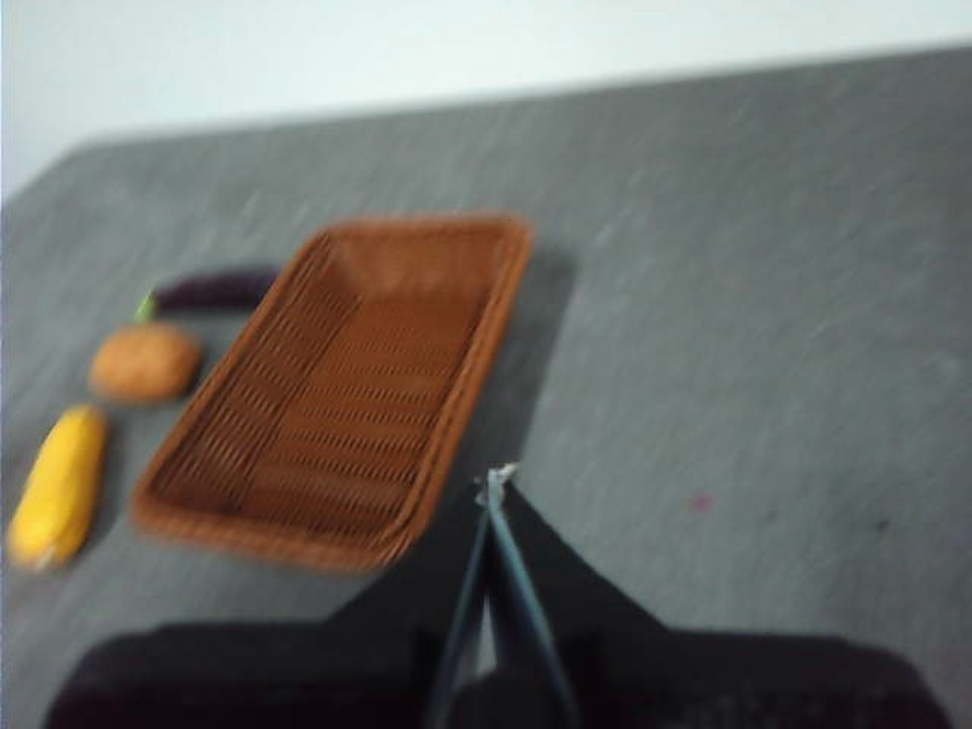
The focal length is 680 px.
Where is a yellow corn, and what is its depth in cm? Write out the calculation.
Pixel: (58, 485)
Endpoints: (33, 570), (93, 406)
Size in pixels = √((93 - 33)² + (570 - 406)²) = 175 px
Real size ≈ 12.5 cm
Depth = focal length × real size / size in pixels = 680 × 12.5 / 175 = 48.6 cm
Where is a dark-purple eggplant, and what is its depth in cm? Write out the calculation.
Pixel: (205, 290)
Endpoints: (210, 272), (213, 311)
Size in pixels = √((213 - 210)² + (311 - 272)²) = 39 px
Real size ≈ 3.5 cm
Depth = focal length × real size / size in pixels = 680 × 3.5 / 39 = 61.0 cm
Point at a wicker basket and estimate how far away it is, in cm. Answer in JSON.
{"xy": [342, 386], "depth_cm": 50.1}
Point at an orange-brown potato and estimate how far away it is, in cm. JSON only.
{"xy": [145, 365], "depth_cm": 51.9}
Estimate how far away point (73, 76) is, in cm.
87.4
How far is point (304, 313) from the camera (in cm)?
51.4
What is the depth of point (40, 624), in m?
0.43
